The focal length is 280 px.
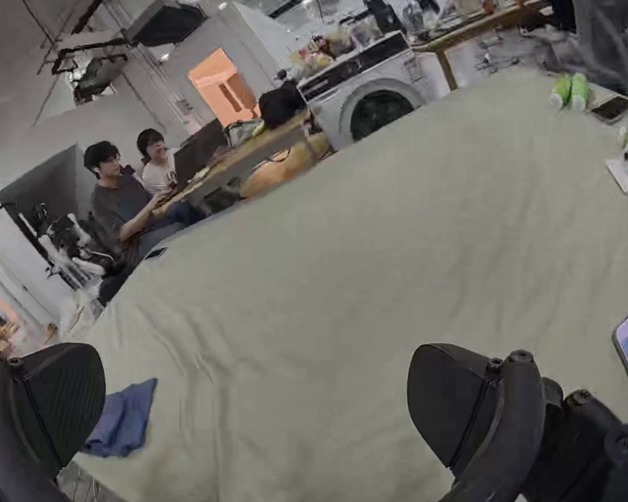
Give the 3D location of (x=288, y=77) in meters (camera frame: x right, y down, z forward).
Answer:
(-0.176, -1.610, 2.227)

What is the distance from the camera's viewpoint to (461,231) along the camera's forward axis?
431mm

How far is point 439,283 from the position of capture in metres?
0.386

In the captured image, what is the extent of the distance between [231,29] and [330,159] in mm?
5754

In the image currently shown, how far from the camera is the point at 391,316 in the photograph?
391 mm

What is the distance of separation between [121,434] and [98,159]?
1.558 metres

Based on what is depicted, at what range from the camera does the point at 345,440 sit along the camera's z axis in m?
0.281

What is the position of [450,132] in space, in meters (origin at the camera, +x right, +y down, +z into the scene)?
(0.398, -0.312, 0.678)

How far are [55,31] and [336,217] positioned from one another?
6.692 meters

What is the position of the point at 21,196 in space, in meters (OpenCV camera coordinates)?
(-4.864, -0.748, 2.718)

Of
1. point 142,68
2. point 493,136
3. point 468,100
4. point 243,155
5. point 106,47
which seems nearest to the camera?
point 493,136

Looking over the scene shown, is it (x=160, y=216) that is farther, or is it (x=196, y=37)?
(x=196, y=37)

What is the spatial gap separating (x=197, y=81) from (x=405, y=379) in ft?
22.186

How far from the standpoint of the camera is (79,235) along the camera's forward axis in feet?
8.018

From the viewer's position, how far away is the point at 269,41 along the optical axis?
500.7 cm

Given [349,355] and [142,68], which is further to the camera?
[142,68]

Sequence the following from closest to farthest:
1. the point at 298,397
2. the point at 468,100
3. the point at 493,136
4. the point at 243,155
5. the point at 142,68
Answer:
the point at 298,397
the point at 493,136
the point at 468,100
the point at 243,155
the point at 142,68

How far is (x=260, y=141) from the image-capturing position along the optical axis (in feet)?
3.937

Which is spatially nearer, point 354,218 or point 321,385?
point 321,385

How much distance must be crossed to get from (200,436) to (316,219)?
560mm

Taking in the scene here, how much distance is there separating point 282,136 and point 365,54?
560 millimetres

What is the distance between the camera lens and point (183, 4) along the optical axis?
3498 millimetres

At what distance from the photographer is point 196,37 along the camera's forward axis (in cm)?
439.7
